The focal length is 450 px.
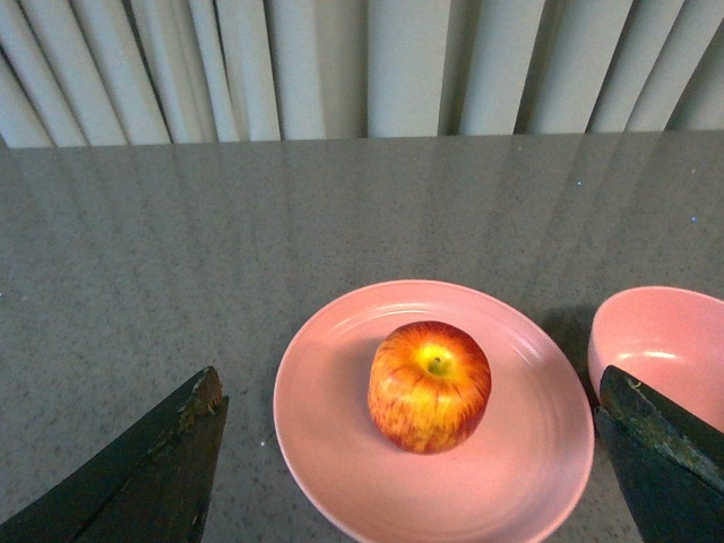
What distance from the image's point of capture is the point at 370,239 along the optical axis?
44.4 centimetres

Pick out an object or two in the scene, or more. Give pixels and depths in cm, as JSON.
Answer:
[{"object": "plate", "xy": [328, 441], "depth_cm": 27.6}, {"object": "apple", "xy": [430, 385], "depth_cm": 23.4}, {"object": "bowl", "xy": [662, 339], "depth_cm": 32.8}]

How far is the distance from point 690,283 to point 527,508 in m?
0.29

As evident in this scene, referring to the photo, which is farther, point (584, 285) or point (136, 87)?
point (136, 87)

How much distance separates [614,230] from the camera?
0.47 metres

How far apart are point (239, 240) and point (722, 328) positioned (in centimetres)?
39.6

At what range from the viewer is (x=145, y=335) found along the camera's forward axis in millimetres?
342

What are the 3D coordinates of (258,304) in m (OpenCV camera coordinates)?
(-0.085, 0.022, 0.370)

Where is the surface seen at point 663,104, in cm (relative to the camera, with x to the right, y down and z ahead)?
(41.5, -23.9, 61.6)

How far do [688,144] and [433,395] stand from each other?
2.062ft

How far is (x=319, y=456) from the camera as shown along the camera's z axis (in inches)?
10.39

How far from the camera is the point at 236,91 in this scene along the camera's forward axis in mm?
541

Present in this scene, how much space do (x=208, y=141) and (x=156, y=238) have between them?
20.9 centimetres

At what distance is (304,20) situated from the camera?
19.33 inches

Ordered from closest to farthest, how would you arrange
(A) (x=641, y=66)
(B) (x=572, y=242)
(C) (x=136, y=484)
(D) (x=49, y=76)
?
1. (C) (x=136, y=484)
2. (B) (x=572, y=242)
3. (D) (x=49, y=76)
4. (A) (x=641, y=66)

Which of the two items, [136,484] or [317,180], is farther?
[317,180]

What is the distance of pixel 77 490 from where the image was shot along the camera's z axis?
0.07 metres

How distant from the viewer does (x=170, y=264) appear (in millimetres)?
406
